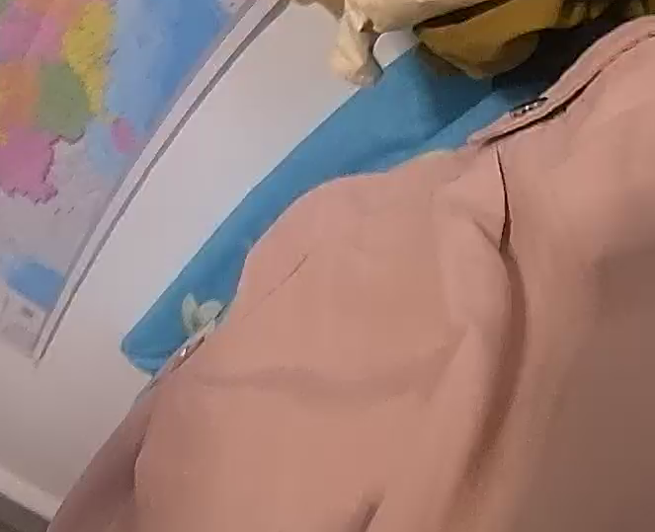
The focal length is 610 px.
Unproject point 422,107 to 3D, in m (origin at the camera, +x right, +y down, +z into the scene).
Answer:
(0.054, -0.099, 0.366)

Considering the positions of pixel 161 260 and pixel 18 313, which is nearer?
pixel 161 260

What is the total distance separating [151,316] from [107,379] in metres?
0.224

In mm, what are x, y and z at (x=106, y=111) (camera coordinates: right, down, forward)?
(-187, -133, 474)

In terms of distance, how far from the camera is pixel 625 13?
0.668 ft

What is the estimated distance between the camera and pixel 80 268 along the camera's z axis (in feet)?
2.123

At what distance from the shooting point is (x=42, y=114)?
495 mm

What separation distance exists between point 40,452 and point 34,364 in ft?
1.197

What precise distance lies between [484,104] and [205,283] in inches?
13.62

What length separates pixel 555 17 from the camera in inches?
7.51

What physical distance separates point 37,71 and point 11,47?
0.035 meters

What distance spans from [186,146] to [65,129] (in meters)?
0.126

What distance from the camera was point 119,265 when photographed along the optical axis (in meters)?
0.620

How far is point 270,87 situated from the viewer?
1.364 feet

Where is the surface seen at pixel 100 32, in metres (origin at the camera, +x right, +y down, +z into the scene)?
(-0.179, -0.182, 0.419)

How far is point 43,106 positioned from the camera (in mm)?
486

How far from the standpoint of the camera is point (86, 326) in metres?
0.727

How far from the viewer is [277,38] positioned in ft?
1.266

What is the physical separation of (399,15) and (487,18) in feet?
0.116
